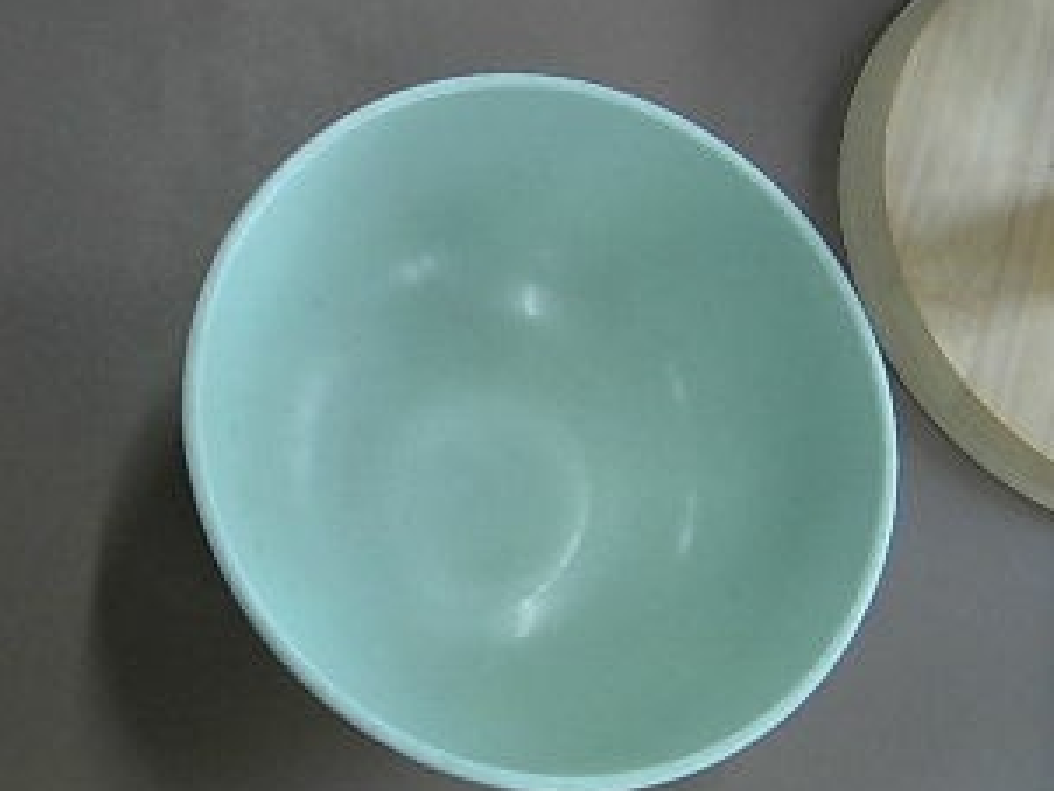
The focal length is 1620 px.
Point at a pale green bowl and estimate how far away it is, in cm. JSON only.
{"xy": [541, 425], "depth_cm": 33.7}
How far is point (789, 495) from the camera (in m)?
0.31
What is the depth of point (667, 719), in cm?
29.5
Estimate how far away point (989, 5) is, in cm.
38.7
